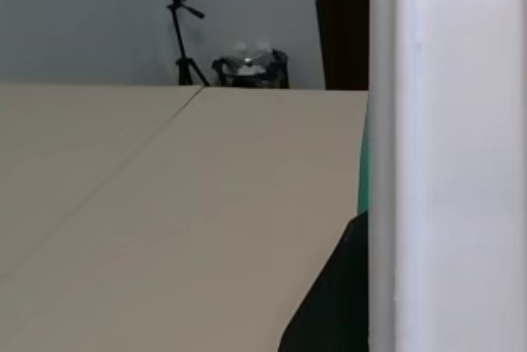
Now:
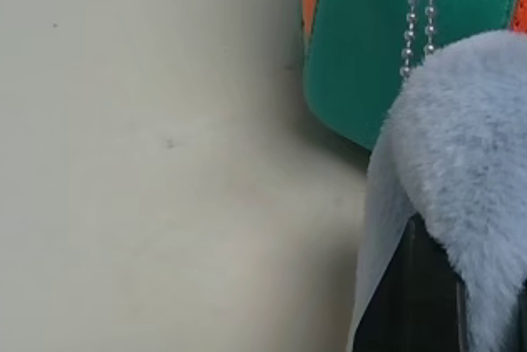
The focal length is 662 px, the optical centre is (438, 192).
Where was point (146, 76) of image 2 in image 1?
out of view
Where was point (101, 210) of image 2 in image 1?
out of view
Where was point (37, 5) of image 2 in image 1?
out of view
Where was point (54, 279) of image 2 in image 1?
out of view
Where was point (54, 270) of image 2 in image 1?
out of view
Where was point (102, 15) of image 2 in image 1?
out of view
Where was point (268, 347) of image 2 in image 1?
out of view
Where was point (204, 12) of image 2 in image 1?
out of view
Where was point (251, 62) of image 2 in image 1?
out of view
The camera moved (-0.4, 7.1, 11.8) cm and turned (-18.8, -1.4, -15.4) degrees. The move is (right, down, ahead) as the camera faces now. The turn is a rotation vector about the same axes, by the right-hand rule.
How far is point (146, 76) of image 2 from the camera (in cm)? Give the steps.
Match in image 1: out of view, so can't triangulate
Depth ≈ 22.0 cm
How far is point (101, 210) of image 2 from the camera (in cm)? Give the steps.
Match in image 1: out of view, so can't triangulate
Depth ≈ 18.4 cm
